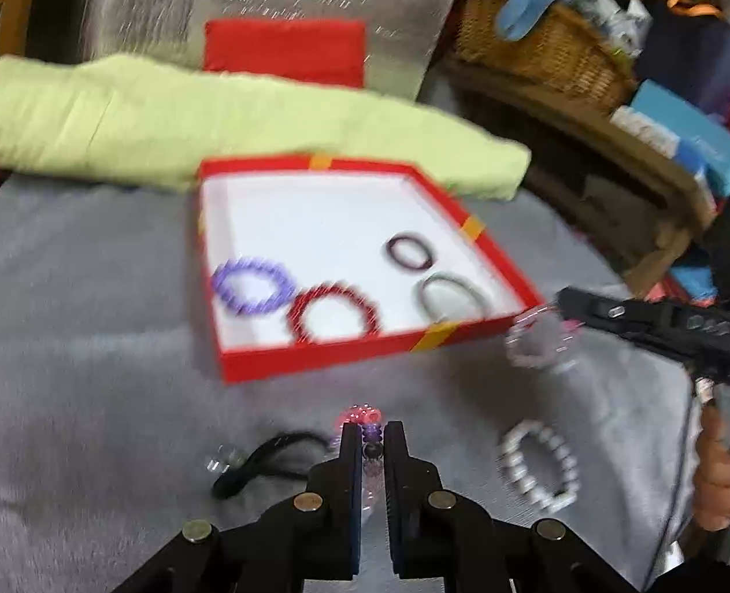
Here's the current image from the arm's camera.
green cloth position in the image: x=194, y=112
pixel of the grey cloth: x=78, y=321
